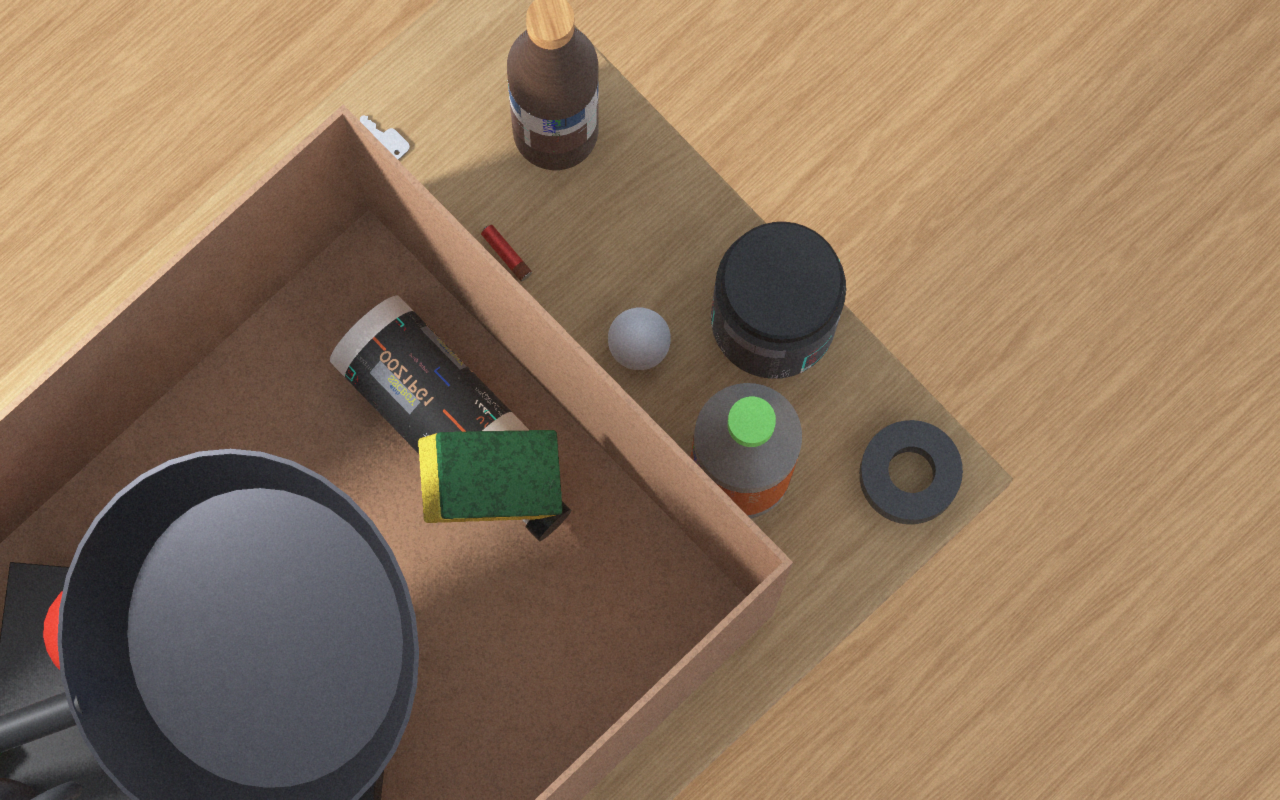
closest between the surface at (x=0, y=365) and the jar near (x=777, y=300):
The jar near (x=777, y=300)
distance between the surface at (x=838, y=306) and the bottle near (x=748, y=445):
0.5 feet
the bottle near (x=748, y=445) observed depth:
6.3 feet
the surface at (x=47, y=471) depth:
6.6 feet
